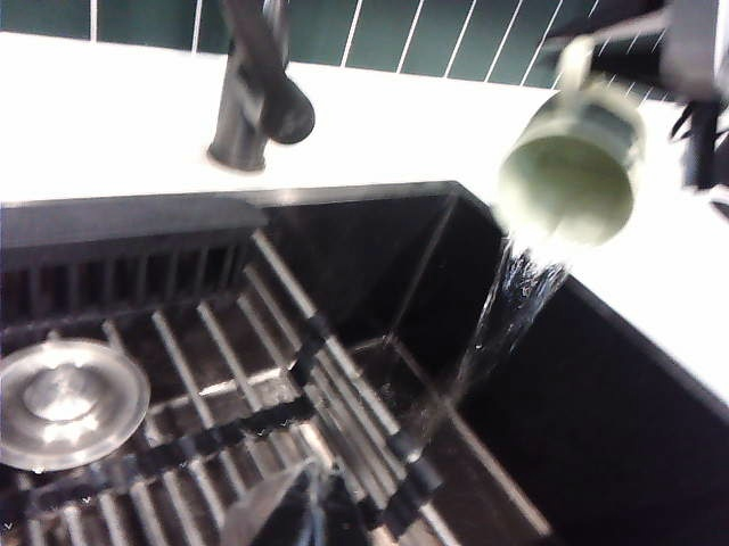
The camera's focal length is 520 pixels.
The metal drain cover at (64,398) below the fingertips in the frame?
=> No.
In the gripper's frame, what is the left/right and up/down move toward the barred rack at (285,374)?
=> Left by 5.5 cm and down by 15.7 cm.
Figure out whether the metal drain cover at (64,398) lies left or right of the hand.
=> Left.
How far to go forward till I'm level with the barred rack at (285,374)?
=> 21.6 cm.
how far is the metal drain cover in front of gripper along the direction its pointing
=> 14.7 cm.
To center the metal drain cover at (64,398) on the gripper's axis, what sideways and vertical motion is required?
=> Left by 15.9 cm and down by 11.5 cm.
